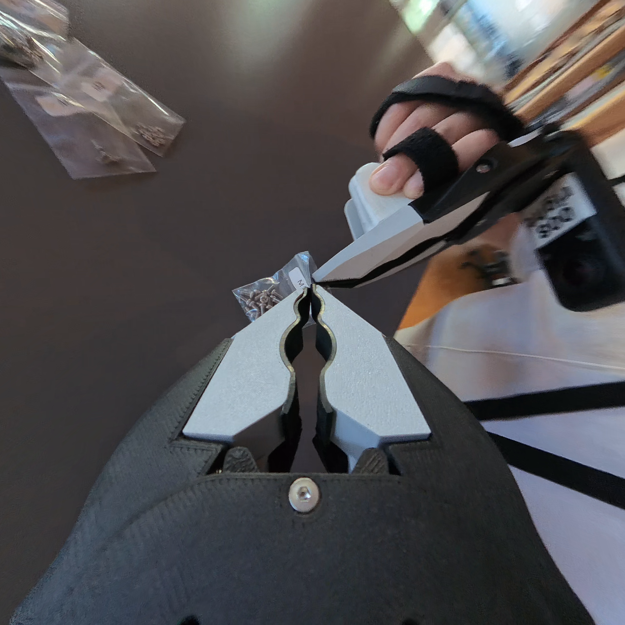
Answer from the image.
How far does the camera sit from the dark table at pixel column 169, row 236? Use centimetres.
Depth: 14.9cm.
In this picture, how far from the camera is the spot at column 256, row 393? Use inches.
The spot at column 256, row 393 sits about 3.0in away.
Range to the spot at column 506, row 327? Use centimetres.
About 22.1cm.
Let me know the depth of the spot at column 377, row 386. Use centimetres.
Approximately 7.7cm.
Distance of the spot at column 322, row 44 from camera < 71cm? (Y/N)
Y.
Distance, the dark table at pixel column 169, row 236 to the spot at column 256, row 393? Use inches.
Somewhere around 4.7in.
